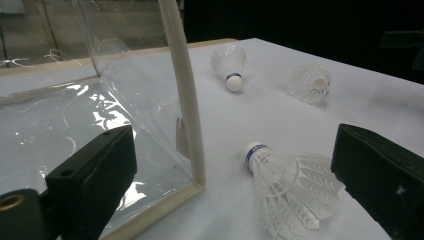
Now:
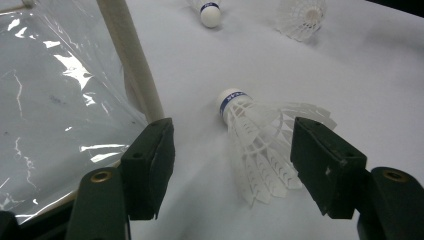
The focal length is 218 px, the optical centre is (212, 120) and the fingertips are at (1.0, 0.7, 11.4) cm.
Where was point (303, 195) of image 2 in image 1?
[321, 235]
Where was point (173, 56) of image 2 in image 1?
[205, 114]
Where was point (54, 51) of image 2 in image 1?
[112, 108]
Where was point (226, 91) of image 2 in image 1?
[250, 144]
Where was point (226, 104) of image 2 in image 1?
[251, 154]
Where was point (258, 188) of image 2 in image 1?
[280, 226]
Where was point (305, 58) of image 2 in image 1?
[316, 118]
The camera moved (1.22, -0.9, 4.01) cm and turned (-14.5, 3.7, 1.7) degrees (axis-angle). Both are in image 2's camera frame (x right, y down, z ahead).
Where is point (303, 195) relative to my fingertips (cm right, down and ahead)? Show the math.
Match in image 1: (321, 235)
Lens distortion: small
With the camera's turn undone = (321, 235) rotated by (14.5, -3.7, -1.7) degrees = (297, 167)
Shift in y = 167 − 195 = -28 px
Pixels from centre = 167 − 120 = 47 px
Depth = (focal length × move down − pixels from centre × move ahead) / shift = (218 × (-0.9) − 47 × 4.01) / (-28) = (-196.2 − 188.47) / (-28) = -384.67 / (-28) = 13.7 cm
Right of the camera = (x − centre x) × depth / focal length = (303 − 212) × 13.7 / 218 = 5.7 cm
Down from the camera = (y − centre y) × depth / focal length = (195 − 120) × 13.7 / 218 = 4.7 cm
Offset = (right, down, depth) − fingertips = (5.7, 4.7, 13.7) − (1.0, 0.7, 11.4) = (4.7, 4.0, 2.3) cm
Would the fingertips close on that exact spot? no
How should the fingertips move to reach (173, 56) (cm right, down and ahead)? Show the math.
Match in image 1: (205, 114)
Lens distortion: small
With the camera's turn undone = (205, 114) rotated by (14.5, -3.7, -1.7) degrees = (189, 57)
Shift in x = 189 − 173 = 16 px
Pixels from centre = 189 − 212 = -23 px
Depth = (focal length × move right − pixels from centre × move ahead) / shift = (218 × 1.22 − (-23) × 4.01) / 16 = (265.96 − (-92.23)) / 16 = 358.19 / 16 = 22.4 cm
Right of the camera = (x − centre x) × depth / focal length = (173 − 212) × 22.4 / 218 = -4.0 cm
Down from the camera = (y − centre y) × depth / focal length = (56 − 120) × 22.4 / 218 = -6.6 cm
Offset = (right, down, depth) − fingertips = (-4.0, -6.6, 22.4) − (1.0, 0.7, 11.4) = (-5.0, -7.3, 11.0) cm
Would the fingertips close on that exact spot? no
